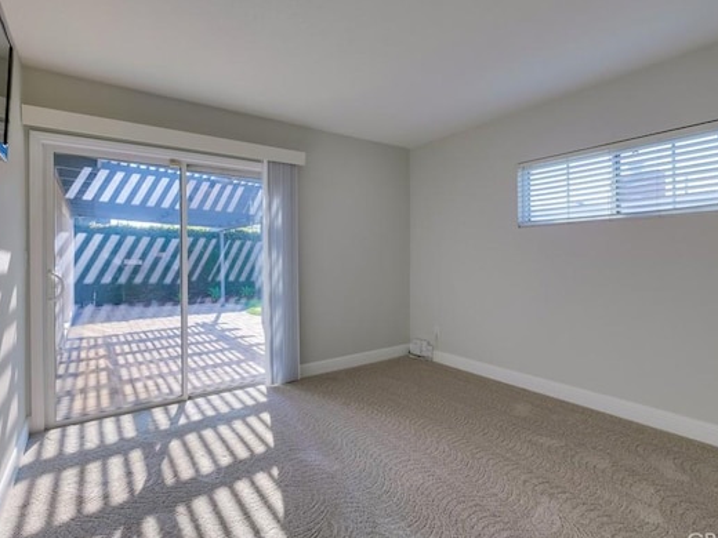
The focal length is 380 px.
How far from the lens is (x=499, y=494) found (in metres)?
1.95

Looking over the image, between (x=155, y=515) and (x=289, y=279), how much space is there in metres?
2.11

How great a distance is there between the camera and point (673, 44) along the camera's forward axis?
91.8 inches

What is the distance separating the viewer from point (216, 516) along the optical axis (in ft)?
5.89

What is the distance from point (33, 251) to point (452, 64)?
313cm

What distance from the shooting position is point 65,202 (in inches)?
108

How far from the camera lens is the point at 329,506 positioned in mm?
1863

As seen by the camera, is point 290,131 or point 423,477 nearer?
point 423,477

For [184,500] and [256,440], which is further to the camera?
[256,440]

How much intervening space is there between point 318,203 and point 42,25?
2.37 metres

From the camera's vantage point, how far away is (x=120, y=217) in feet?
9.55

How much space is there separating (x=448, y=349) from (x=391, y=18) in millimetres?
3221

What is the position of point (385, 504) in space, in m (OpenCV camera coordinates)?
(0.13, 1.15, 1.88)

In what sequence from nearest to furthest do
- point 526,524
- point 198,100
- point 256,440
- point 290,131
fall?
1. point 526,524
2. point 256,440
3. point 198,100
4. point 290,131

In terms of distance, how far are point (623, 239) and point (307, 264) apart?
8.81ft

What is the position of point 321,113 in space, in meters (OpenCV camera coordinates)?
(-0.35, -1.43, 3.42)

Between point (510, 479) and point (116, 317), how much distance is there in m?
2.95

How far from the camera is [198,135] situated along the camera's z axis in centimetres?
307

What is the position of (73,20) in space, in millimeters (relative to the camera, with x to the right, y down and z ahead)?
(-1564, -1368, 2012)

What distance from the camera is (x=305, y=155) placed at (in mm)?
3761

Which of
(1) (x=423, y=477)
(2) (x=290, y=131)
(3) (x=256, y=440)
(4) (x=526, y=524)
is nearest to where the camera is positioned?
(4) (x=526, y=524)

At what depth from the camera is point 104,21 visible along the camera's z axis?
2.03 meters

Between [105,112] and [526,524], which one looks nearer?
[526,524]
